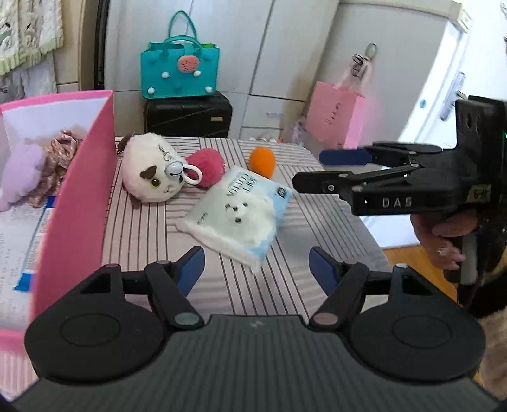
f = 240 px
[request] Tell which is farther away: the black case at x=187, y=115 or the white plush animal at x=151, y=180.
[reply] That's the black case.
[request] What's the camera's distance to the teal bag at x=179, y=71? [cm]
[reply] Estimated at 72.1 cm.
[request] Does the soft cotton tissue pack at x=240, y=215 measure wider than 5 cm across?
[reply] Yes
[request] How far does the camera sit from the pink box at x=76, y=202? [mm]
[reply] I'd estimate 130 mm.
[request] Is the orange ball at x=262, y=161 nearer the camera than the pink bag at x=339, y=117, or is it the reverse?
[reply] That would be the orange ball.
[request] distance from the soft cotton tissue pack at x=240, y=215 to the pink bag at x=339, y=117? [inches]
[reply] Somewhere around 31.0 in.
